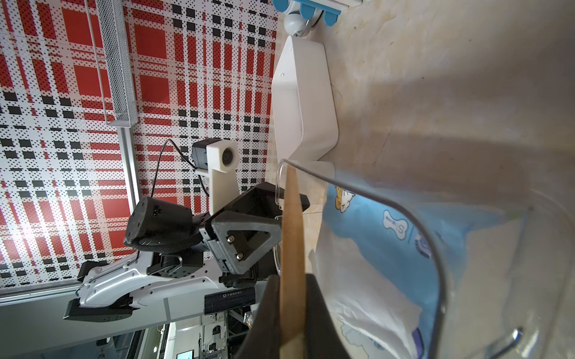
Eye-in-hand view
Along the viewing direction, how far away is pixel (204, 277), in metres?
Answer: 0.46 metres
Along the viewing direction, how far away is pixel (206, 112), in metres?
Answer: 0.67 metres
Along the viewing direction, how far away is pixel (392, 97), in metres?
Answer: 0.21 metres
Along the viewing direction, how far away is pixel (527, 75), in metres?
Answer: 0.12 metres
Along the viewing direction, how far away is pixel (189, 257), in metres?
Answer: 0.31 metres
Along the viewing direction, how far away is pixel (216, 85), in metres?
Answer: 0.65 metres
